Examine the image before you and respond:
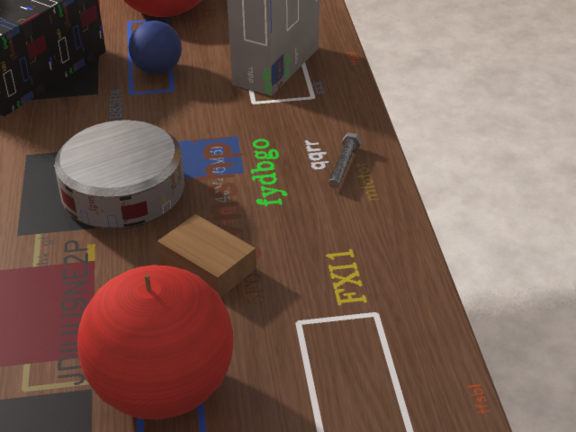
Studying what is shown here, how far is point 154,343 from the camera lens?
48.0 centimetres

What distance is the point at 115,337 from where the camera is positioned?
48.3cm

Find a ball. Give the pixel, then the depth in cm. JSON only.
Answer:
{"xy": [155, 47], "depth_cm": 76.8}

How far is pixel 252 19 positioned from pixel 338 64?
103 mm

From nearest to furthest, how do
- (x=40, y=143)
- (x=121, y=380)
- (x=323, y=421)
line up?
(x=121, y=380) < (x=323, y=421) < (x=40, y=143)

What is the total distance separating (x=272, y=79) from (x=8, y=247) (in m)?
0.246

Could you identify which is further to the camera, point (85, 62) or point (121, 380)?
point (85, 62)

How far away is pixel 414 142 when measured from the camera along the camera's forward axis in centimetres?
194.8

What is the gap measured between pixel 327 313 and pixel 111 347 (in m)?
0.152

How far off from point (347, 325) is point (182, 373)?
130 millimetres

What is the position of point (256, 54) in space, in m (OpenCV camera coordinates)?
(-0.024, -0.125, 0.753)

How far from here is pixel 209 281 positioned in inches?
23.46

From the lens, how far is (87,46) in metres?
0.804

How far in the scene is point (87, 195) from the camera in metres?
0.629

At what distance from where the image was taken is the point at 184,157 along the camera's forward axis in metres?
0.711

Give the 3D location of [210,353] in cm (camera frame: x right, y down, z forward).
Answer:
(-3.9, 6.9, 49.3)

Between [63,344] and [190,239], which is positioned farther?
[190,239]

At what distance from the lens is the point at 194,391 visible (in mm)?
495

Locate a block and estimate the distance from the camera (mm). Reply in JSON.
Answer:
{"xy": [208, 253], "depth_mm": 604}
